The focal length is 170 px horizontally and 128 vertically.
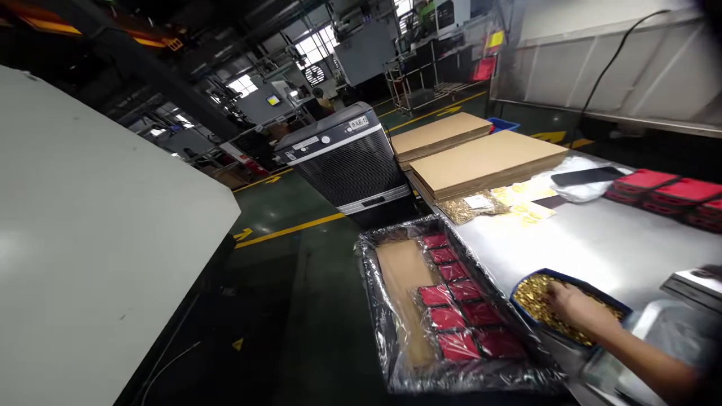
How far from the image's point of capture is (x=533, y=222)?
0.664 m

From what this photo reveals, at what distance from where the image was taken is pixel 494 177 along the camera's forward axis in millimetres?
737

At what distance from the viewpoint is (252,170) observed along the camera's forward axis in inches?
167.43

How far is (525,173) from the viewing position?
728 mm

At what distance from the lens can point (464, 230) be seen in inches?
28.03

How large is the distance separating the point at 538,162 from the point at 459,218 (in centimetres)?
43.0

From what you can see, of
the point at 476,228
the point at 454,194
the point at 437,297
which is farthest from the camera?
the point at 454,194

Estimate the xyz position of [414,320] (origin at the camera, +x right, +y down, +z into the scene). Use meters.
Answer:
(0.187, 0.518, 0.578)

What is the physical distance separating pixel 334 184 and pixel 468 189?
30.78 inches

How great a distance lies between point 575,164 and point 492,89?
0.687m

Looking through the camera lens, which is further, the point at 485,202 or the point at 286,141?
the point at 286,141

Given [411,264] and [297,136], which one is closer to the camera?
[411,264]

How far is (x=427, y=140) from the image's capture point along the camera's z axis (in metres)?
1.024

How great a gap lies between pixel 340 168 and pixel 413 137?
1.778 ft

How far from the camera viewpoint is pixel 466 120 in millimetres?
998

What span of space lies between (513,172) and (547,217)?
25.6cm

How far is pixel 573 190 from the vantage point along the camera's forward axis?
0.642m

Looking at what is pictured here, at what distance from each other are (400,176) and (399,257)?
759 mm

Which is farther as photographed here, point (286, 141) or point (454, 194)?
point (286, 141)

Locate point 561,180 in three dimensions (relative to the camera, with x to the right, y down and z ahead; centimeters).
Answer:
(78.9, -11.6, 67.7)

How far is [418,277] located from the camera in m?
0.697

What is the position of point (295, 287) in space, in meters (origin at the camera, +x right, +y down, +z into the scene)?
(-0.553, 0.996, 1.554)

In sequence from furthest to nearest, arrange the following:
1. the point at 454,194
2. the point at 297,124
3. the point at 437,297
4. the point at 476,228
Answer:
the point at 297,124, the point at 454,194, the point at 476,228, the point at 437,297
